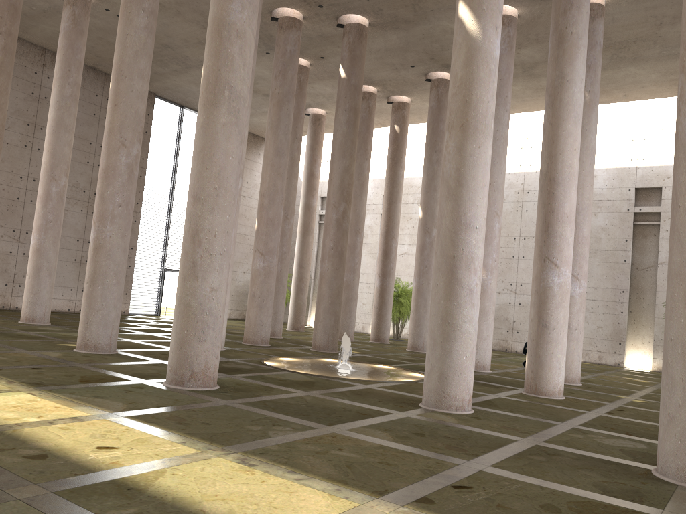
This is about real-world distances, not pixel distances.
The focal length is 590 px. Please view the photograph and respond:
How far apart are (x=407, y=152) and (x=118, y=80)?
65.3 ft

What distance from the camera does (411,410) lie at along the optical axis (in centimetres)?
919

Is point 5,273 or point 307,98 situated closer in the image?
point 5,273

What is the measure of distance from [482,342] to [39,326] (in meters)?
12.7

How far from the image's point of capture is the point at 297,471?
541 cm

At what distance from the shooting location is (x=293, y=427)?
721 centimetres

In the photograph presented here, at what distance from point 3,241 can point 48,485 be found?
21.4 metres

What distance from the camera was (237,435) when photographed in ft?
21.5

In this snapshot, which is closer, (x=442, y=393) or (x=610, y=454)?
(x=610, y=454)

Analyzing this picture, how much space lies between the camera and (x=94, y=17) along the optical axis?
2052 centimetres

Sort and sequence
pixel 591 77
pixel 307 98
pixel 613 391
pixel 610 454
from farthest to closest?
pixel 307 98, pixel 591 77, pixel 613 391, pixel 610 454

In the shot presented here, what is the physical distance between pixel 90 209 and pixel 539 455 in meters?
23.3

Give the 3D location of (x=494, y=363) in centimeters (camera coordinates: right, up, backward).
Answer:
(504, -355, -1973)

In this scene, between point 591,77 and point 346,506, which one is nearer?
point 346,506

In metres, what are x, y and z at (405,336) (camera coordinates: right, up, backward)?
(3.13, -4.00, -29.68)

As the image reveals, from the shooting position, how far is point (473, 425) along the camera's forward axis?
8424mm

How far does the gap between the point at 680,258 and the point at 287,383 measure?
22.2 feet

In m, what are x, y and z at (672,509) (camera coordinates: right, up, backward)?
(2.97, -2.28, -5.35)

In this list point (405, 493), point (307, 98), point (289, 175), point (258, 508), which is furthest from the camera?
point (307, 98)

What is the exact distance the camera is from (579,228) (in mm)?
15666

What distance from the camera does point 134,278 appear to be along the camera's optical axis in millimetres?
27876

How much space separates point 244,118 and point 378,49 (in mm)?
12533

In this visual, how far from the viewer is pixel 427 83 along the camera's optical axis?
23597 millimetres
